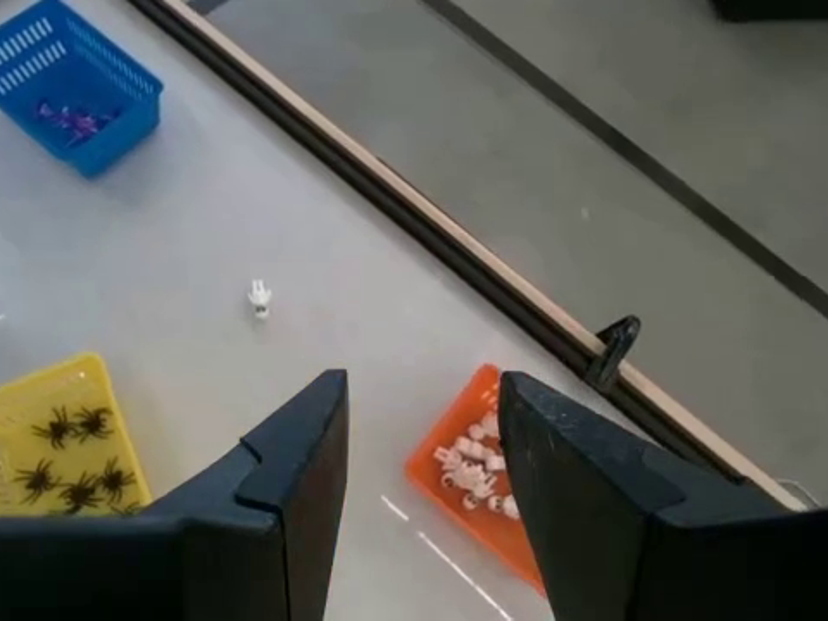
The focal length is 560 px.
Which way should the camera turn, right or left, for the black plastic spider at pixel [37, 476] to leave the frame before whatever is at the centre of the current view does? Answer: right
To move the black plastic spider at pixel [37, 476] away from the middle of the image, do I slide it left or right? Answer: left
